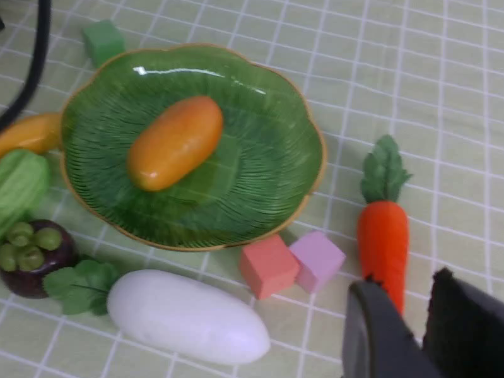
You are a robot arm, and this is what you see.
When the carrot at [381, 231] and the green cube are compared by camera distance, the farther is the green cube.
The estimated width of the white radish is 5.4 cm.
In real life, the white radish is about 12.8 cm long.
